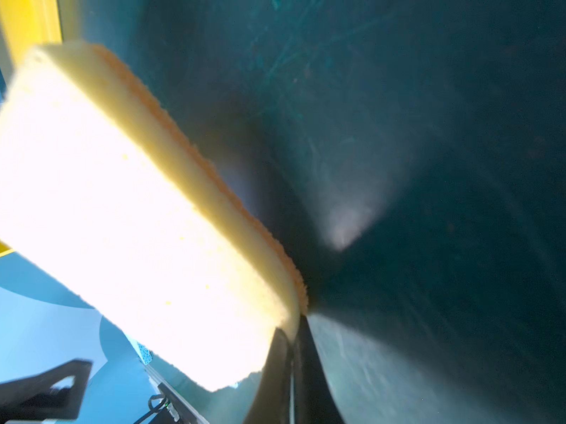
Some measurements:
How far back from the lens is the yellow sponge @ (110, 220)?
2.8 inches.
What distance separates point (182, 355) from the camera?
4.1 inches.
Determine whether point (214, 382) is located at a distance greater than 7.7 inches from the camera.
No.
Point (235, 409): how much farther than point (32, 79)?
7.6 inches.
